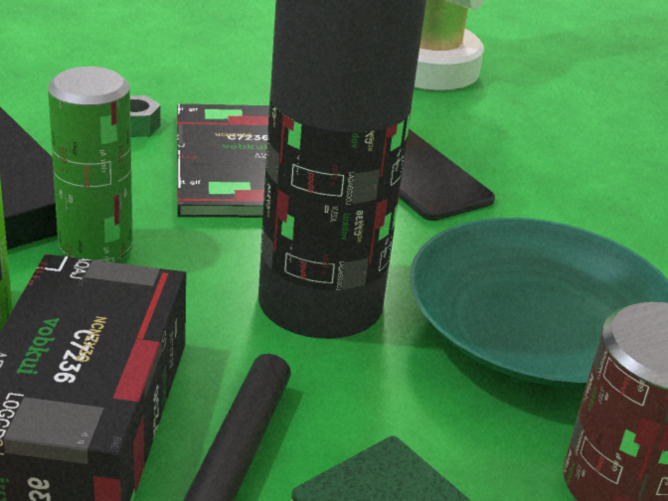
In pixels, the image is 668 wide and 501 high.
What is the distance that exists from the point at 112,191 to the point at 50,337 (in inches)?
6.16

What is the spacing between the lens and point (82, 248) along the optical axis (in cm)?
74.9

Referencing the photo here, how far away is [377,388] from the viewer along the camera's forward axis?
0.682 meters

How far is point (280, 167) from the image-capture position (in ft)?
2.178

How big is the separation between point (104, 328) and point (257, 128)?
0.360m

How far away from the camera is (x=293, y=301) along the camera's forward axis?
0.707m

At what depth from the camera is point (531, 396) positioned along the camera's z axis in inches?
27.12

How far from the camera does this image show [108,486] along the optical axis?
21.50 inches

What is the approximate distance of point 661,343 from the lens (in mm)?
564

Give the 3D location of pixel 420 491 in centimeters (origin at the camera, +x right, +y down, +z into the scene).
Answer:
(4.6, 12.7, 56.8)

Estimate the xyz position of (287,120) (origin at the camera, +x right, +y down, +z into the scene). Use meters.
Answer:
(-0.028, -0.077, 0.643)

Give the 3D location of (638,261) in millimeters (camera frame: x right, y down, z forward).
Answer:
(217, 8, 772)

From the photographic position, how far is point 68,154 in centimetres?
71.0

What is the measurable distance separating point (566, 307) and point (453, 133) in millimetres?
268

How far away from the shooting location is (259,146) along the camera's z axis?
2.977 ft

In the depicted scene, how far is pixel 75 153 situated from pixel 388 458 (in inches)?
11.56
